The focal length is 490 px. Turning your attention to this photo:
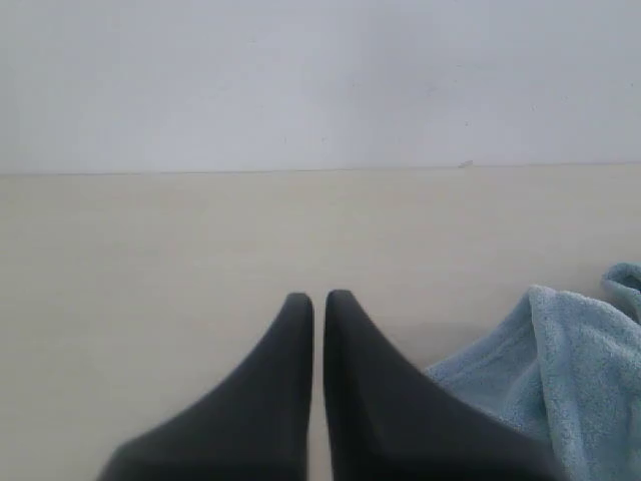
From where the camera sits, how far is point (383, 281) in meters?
0.476

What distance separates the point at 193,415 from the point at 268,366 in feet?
0.057

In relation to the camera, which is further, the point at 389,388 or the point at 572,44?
the point at 572,44

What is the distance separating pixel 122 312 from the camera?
0.425 m

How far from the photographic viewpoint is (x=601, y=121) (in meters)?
0.740

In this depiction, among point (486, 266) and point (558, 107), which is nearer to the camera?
point (486, 266)

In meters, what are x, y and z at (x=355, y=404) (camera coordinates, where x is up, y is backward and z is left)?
(-0.026, -0.068, -0.005)

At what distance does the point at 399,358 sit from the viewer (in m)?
0.083

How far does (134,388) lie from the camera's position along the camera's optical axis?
35.5 cm

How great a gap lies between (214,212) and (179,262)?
0.344ft

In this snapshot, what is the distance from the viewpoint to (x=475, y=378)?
0.372 m

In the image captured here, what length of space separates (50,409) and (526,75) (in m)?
0.666

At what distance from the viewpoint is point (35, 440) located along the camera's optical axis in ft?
1.035

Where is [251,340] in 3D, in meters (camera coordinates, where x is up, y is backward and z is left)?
(-0.098, -0.399, 0.054)

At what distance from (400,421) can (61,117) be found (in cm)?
66.1

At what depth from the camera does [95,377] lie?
36.2 centimetres

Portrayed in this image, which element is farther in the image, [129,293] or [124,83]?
[124,83]
